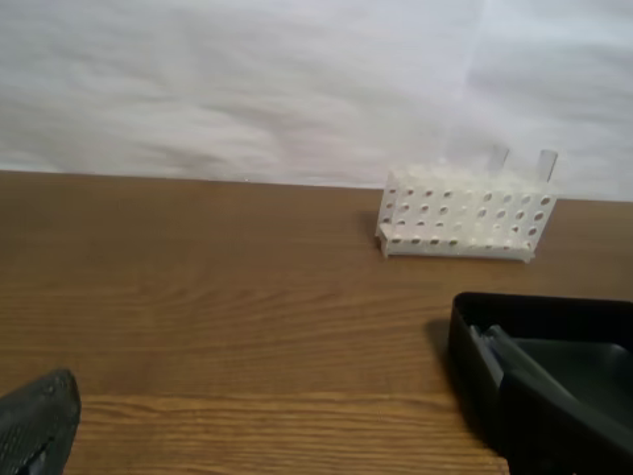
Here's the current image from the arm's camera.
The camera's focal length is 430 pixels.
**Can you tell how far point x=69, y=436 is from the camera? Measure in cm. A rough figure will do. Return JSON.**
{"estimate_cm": 9}

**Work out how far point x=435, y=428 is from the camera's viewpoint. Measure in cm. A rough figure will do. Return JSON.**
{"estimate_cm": 30}

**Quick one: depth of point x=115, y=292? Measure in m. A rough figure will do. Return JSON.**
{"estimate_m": 0.38}

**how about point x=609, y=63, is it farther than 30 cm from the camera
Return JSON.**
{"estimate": true}

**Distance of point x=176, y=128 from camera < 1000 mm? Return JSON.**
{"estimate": true}

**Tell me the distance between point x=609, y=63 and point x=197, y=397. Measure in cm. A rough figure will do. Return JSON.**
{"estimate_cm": 67}

